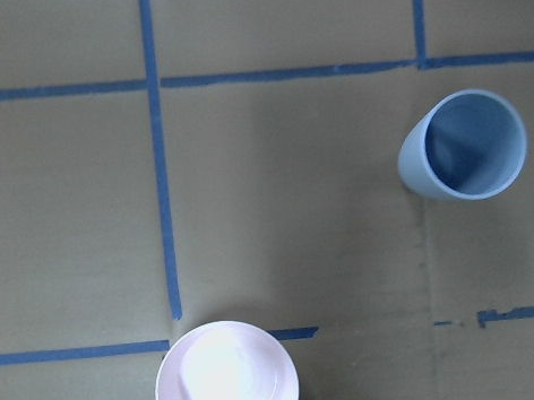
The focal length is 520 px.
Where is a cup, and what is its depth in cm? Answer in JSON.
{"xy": [465, 151], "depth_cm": 45.0}
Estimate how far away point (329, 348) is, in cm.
48.2
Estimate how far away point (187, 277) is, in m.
0.475
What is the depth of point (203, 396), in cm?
47.7
